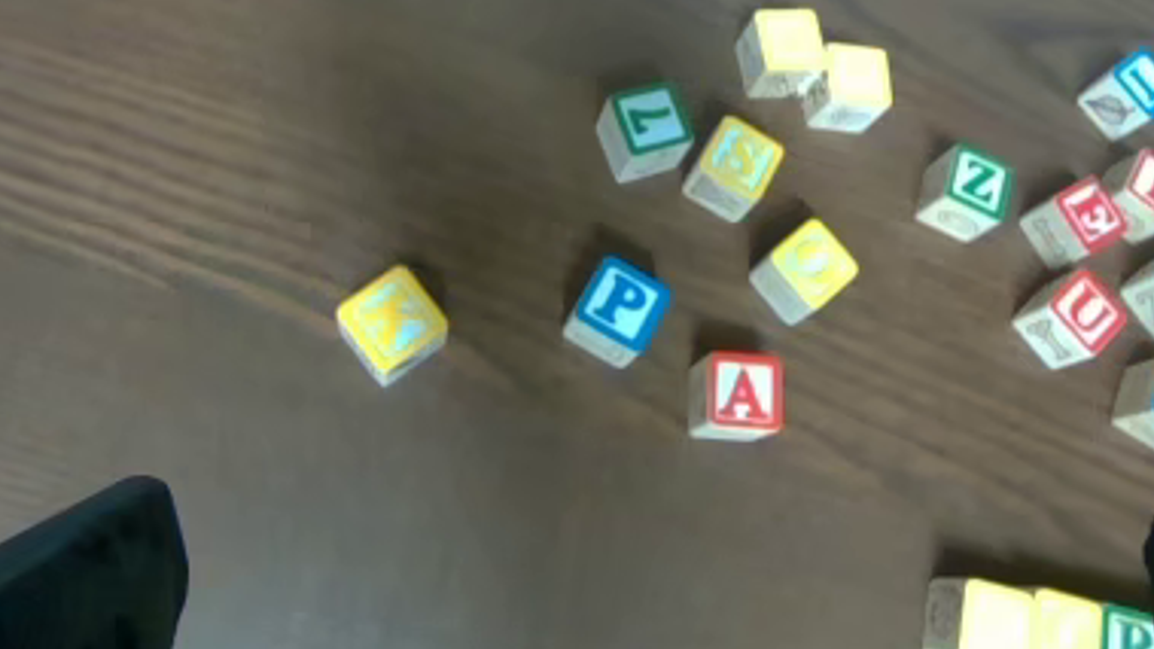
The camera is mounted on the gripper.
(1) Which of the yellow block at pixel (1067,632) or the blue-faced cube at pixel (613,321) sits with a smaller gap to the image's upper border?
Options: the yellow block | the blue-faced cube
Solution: the blue-faced cube
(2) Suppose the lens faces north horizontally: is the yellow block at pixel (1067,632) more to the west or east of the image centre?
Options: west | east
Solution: east
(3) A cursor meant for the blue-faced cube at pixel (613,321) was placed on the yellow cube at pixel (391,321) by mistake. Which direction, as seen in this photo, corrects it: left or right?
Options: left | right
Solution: right
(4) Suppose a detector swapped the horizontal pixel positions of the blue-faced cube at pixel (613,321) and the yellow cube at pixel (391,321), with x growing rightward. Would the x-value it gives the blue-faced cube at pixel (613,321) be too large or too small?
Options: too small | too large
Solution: too small
